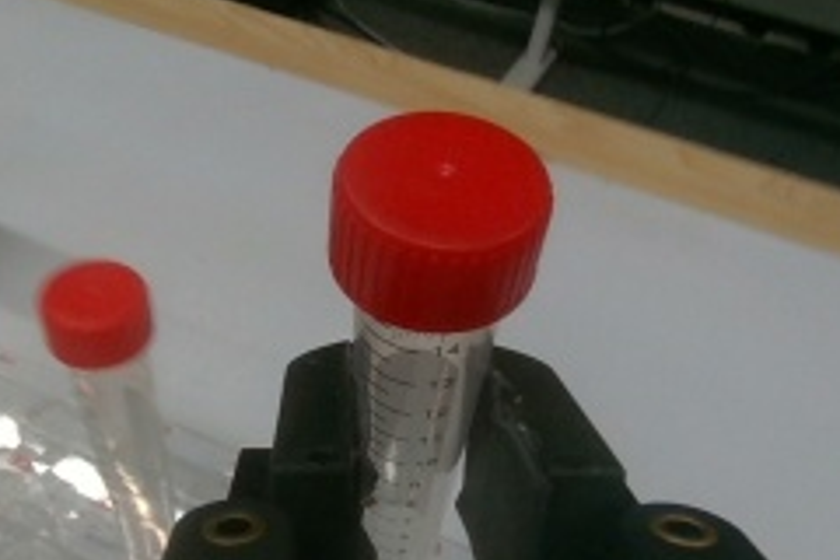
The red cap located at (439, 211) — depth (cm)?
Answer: About 5.7 centimeters.
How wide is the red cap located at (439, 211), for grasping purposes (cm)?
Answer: About 1.6 centimeters.
